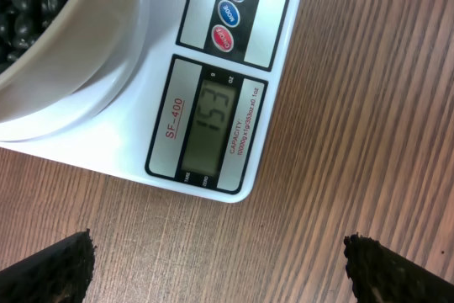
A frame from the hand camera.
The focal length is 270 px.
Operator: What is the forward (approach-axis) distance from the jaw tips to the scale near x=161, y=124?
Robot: 7.1 cm forward.
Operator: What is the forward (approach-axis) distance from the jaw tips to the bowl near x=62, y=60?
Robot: 1.3 cm forward.
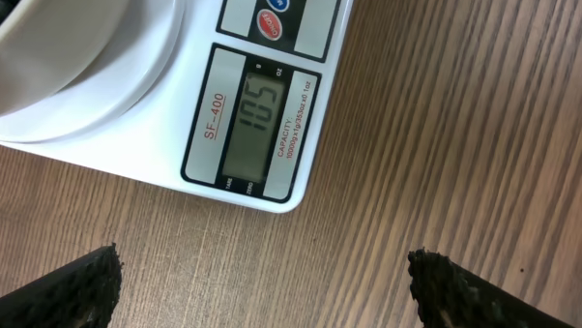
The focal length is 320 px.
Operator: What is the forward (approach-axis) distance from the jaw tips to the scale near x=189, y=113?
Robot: 7.3 cm forward.
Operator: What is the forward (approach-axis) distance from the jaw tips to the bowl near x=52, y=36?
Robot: 1.5 cm forward.
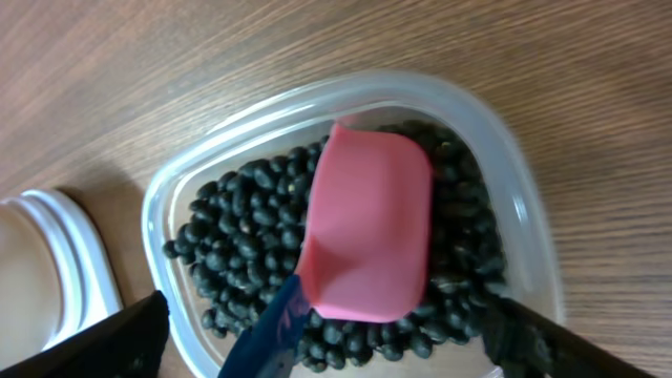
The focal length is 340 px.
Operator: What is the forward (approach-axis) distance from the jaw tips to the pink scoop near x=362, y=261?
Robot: 1.9 cm forward.
